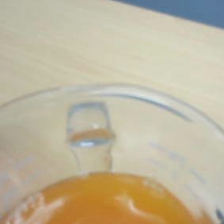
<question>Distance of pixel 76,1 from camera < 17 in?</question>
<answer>no</answer>
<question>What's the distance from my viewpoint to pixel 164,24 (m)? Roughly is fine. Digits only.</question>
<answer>0.56</answer>
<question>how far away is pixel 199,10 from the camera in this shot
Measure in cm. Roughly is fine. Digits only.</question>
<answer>163</answer>
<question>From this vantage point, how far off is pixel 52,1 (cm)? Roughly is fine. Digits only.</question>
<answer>65</answer>
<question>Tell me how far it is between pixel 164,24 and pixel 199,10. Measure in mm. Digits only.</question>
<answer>1168</answer>
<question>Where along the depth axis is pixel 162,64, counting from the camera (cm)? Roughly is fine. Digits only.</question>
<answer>48</answer>
